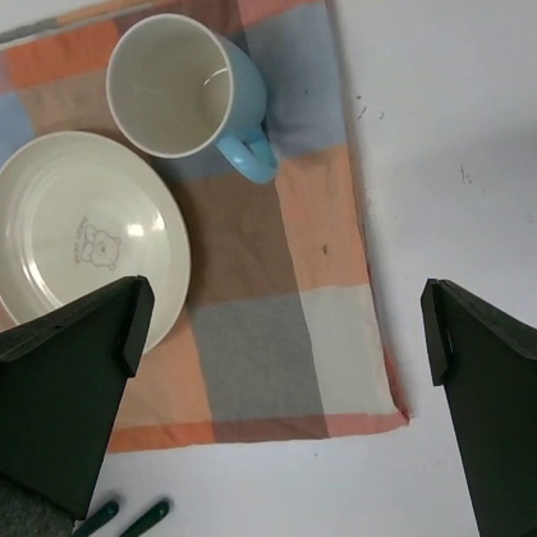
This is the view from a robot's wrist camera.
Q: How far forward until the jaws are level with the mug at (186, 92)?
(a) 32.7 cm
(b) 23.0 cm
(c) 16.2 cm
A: b
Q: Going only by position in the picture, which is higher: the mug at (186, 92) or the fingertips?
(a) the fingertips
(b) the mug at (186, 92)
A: b
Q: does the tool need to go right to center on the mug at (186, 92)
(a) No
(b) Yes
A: a
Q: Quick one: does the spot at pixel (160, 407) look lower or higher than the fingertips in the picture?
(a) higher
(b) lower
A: b
